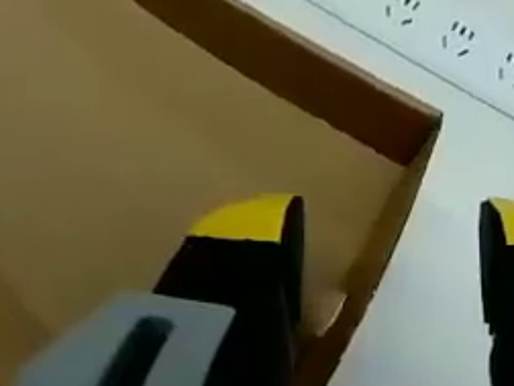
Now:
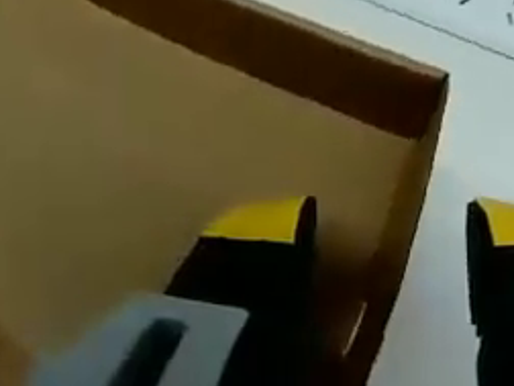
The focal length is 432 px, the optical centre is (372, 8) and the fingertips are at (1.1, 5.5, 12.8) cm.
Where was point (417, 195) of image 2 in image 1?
[400, 218]
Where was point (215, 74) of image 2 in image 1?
[230, 80]
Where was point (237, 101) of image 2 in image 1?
[247, 108]
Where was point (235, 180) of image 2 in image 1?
[236, 177]
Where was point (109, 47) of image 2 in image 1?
[134, 40]
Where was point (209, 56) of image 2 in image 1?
[227, 63]
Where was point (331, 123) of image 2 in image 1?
[331, 141]
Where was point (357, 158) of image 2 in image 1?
[350, 174]
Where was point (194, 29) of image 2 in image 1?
[217, 36]
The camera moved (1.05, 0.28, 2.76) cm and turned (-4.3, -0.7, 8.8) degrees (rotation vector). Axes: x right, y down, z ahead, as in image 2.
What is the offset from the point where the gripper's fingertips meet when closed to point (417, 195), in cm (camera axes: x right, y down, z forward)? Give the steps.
Same point in image 1: (400, 218)
Lens distortion: too large to triangulate
Depth by eye ≈ 11.4 cm
Right of the camera ≈ 1.3 cm
Down from the camera ≈ 5.3 cm
From the fingertips = (right, down, depth) - fingertips = (1.3, 5.3, 11.4) - (1.1, 5.5, 12.8) = (0.2, -0.2, -1.4) cm
Between the fingers? yes
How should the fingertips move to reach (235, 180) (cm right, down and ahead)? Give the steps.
Same point in image 1: (236, 177)
Lens distortion: too large to triangulate
Depth by eye ≈ 13.7 cm
Right of the camera ≈ -4.8 cm
Down from the camera ≈ 6.0 cm
From the fingertips = (right, down, depth) - fingertips = (-4.8, 6.0, 13.7) - (1.1, 5.5, 12.8) = (-5.9, 0.5, 0.9) cm
Between the fingers? no
